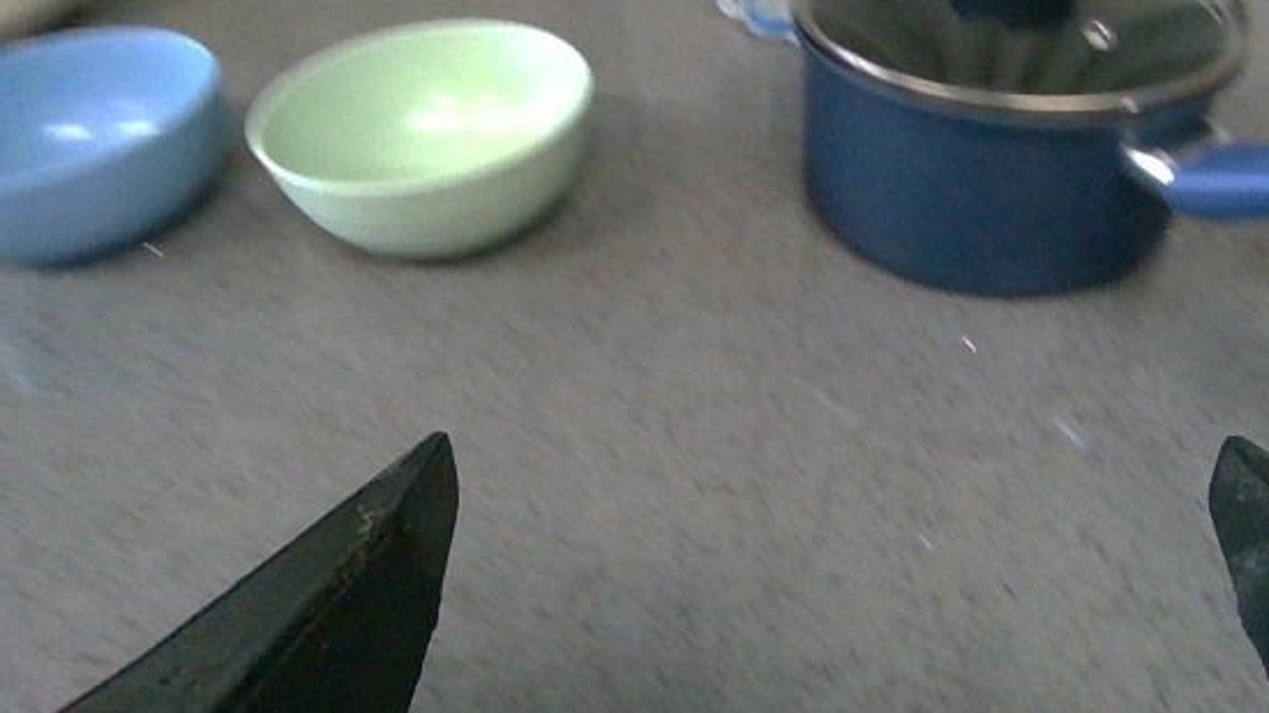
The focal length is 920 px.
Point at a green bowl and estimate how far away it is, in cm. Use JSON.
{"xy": [423, 132], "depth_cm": 46.9}
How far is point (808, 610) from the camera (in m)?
0.279
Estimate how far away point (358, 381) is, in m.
0.377
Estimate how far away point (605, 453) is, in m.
0.336
